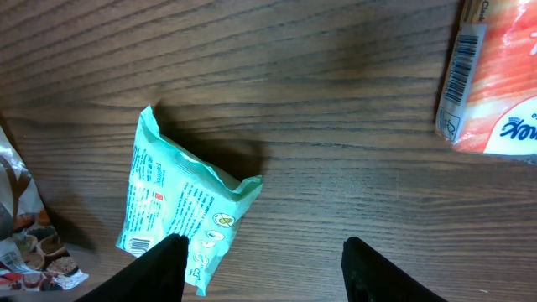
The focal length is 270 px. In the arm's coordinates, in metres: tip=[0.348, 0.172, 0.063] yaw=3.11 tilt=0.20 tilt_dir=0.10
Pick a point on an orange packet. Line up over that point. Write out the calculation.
Orange packet: pixel (495, 84)
Where the gripper would land: (291, 158)
Error right in the image ~ 0.075 m
Error up in the image ~ 0.051 m
Image right, in the arm's axes = (cos(yaw), sin(yaw)) = (cos(3.11), sin(3.11)) = (-1.000, 0.032)
Image up, in the arm's axes = (-sin(yaw), cos(yaw)) = (-0.032, -1.000)
Move = error right * image right + error up * image up = 0.075 * (-1.000, 0.032) + 0.051 * (-0.032, -1.000) = (-0.077, -0.049) m
Goal = tip + move = (0.348, 0.172) + (-0.077, -0.049) = (0.271, 0.123) m
Length of the move = sqrt((-0.077)**2 + (-0.049)**2) = 0.091 m
Lined up already (within 0.02 m)? 0.091 >= 0.02, so no
